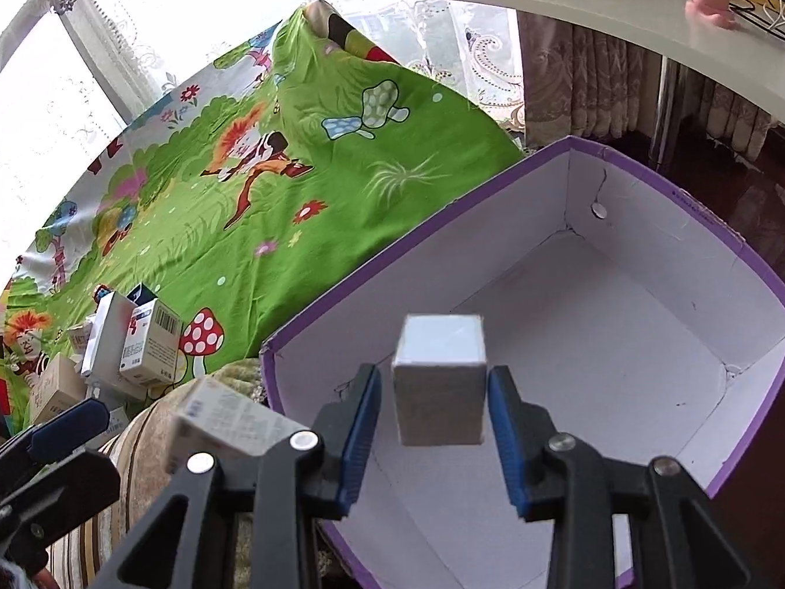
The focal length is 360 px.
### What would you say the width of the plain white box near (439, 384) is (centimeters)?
3.0 cm.

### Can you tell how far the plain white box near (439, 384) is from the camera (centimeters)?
11.0 cm.

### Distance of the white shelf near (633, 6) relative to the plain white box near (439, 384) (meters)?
0.404 m.

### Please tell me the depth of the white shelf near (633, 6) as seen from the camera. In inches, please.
9.7 in.

